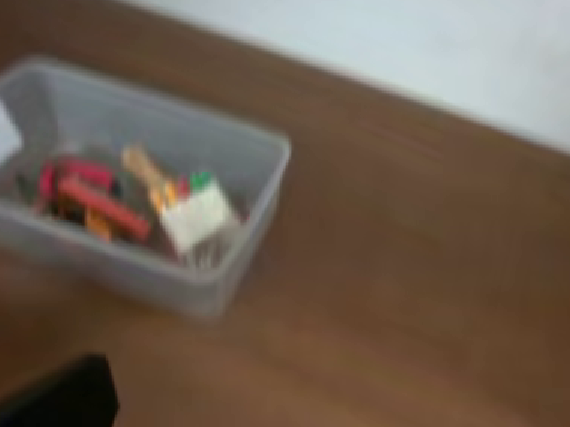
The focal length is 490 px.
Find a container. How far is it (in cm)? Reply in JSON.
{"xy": [51, 107], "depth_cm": 56.4}
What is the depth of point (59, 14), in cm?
77.8
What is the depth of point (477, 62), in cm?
68.3
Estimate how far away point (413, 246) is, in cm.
56.3
